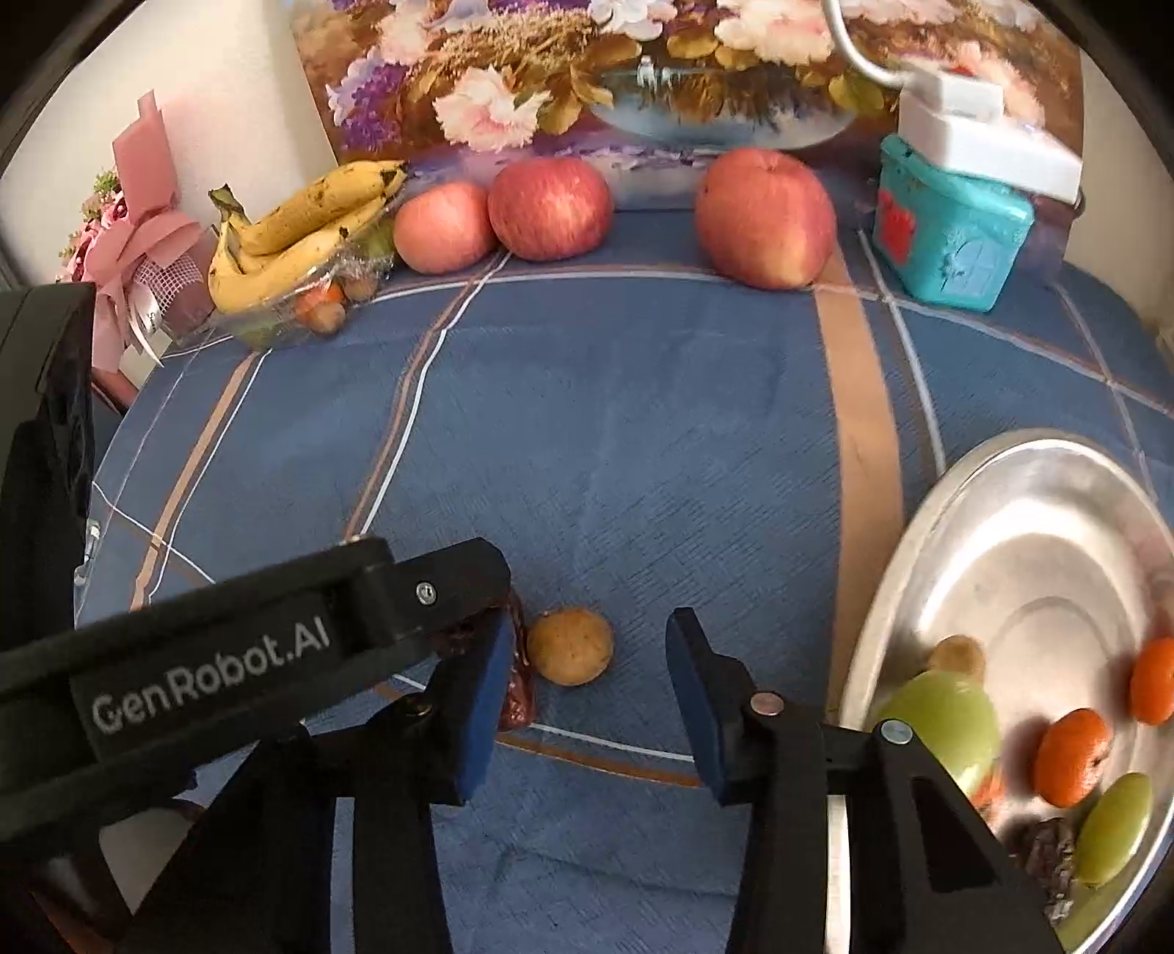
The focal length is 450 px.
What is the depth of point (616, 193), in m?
0.258
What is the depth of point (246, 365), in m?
0.296
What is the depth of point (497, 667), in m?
0.096
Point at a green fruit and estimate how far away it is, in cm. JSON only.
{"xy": [947, 710], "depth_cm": 7.1}
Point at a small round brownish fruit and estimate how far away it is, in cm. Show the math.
Position in the image: (569, 643)
Edge pixels: (530, 657), (612, 636)
Apparent size = sqrt((612 - 530)**2 + (657 - 636)**2) = 85 px
Actual size ~ 2.6 cm
Distance = focal length * actual size / apparent size = 450 * 2.6 / 85 = 13.8 cm
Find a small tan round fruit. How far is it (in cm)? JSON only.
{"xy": [955, 654], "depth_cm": 9.8}
